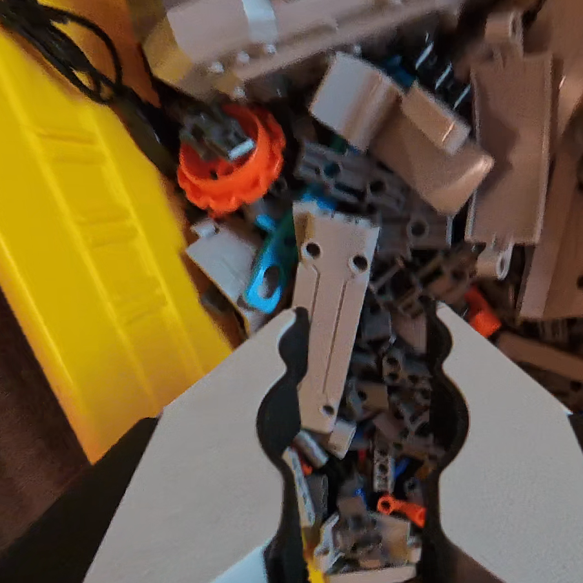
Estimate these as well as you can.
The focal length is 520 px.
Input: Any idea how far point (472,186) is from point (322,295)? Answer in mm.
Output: 60
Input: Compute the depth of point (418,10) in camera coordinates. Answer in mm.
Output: 151
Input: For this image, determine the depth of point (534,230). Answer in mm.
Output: 151
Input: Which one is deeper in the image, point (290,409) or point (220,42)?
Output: point (220,42)
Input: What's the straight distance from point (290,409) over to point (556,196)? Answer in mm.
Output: 111
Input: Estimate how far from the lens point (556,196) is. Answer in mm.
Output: 156
